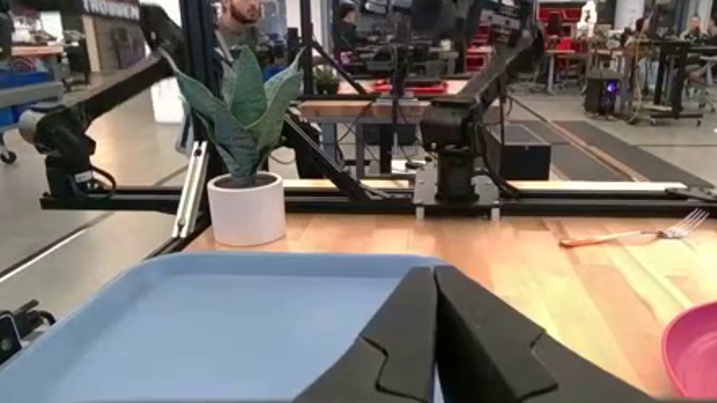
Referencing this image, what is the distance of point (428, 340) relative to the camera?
0.072 meters

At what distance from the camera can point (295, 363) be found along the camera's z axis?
1.412 feet

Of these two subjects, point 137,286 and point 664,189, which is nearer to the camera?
point 137,286

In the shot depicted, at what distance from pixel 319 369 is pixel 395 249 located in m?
0.254

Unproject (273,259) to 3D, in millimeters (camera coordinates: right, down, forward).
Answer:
(-93, 64, 594)

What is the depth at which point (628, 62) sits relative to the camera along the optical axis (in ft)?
15.603

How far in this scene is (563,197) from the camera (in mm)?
793

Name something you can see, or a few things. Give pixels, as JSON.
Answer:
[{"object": "person", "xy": [243, 5]}]

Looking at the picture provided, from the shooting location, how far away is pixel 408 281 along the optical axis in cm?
9.7

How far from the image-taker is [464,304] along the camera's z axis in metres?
0.089

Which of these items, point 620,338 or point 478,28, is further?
point 478,28

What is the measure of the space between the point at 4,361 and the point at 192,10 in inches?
19.87

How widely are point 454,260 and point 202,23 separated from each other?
475 millimetres

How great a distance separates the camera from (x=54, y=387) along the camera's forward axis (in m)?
0.415

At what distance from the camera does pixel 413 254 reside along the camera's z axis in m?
0.630

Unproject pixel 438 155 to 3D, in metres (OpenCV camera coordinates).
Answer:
(0.120, -0.070, 0.788)

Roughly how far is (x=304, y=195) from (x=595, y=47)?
4853 mm

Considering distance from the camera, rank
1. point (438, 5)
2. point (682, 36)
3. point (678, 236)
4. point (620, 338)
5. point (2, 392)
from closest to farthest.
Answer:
point (2, 392)
point (620, 338)
point (438, 5)
point (678, 236)
point (682, 36)
